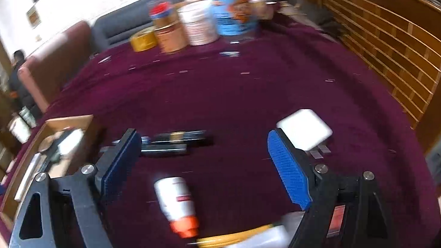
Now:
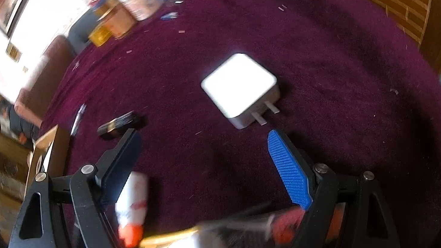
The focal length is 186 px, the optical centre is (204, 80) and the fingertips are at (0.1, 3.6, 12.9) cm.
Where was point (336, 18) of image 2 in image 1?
[365, 98]
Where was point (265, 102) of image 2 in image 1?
[318, 145]
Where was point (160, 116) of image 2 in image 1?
[224, 140]
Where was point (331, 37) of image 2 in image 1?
[360, 111]
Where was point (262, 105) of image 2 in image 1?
[316, 147]
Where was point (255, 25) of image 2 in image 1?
[309, 88]
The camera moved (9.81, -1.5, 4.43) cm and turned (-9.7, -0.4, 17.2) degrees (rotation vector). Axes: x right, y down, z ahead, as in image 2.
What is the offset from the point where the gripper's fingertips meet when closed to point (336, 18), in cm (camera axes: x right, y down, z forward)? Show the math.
Same point in image 1: (365, 98)
Lens distortion: too large to triangulate
Depth ≈ 13.8 cm
Right of the camera ≈ 12.7 cm
Down from the camera ≈ -6.0 cm
From the fingertips = (right, down, depth) - fingertips = (12.7, -6.0, 13.8) - (0.1, 3.6, 12.9) = (12.6, -9.6, 0.9) cm
Between the fingers? no
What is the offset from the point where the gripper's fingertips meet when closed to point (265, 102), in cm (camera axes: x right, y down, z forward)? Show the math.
Same point in image 1: (318, 145)
Lens distortion: too large to triangulate
Depth ≈ 13.8 cm
Right of the camera ≈ 4.8 cm
Down from the camera ≈ 1.8 cm
From the fingertips = (right, down, depth) - fingertips = (4.8, 1.8, 13.8) - (0.1, 3.6, 12.9) = (4.7, -1.8, 0.9) cm
Between the fingers? maybe
